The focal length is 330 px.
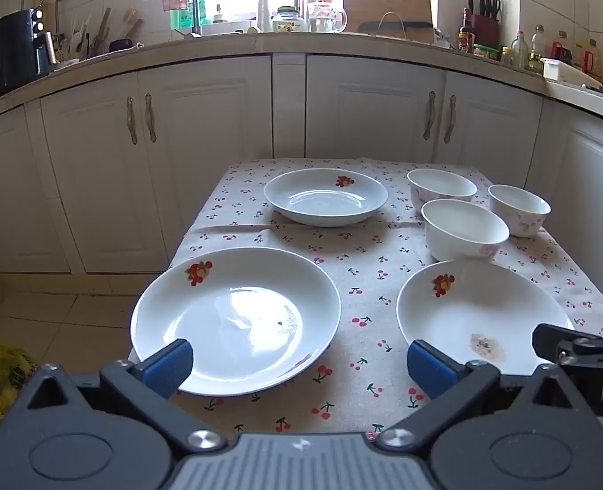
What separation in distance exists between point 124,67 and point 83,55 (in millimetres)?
640

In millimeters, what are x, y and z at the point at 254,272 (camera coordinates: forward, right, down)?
(338, -49, 28)

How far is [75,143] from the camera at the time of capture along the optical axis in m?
0.815

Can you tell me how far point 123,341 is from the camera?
0.954m

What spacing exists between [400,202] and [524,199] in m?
0.218

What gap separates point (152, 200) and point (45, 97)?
522mm

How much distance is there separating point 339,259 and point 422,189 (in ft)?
0.534

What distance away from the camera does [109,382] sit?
7.3 centimetres

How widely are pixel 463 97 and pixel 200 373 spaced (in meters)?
0.930

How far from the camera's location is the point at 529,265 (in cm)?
36.6

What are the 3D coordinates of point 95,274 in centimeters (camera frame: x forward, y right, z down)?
(107.8, -78.4, 10.1)

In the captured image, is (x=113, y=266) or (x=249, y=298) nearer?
(x=249, y=298)

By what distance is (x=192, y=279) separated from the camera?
1.070 ft

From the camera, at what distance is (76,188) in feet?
2.938

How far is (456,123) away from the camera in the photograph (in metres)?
0.833

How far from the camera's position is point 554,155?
76.7cm

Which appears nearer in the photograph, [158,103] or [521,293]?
[521,293]

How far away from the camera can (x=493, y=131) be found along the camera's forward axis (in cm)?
84.2

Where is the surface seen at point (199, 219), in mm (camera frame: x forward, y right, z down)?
(473, -151, -39)

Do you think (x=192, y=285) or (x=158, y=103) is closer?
(x=192, y=285)

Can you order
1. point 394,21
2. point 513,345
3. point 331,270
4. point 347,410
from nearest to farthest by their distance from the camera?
point 347,410, point 513,345, point 331,270, point 394,21

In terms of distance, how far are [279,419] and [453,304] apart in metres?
0.203

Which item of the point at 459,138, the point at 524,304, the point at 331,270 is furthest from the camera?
the point at 459,138
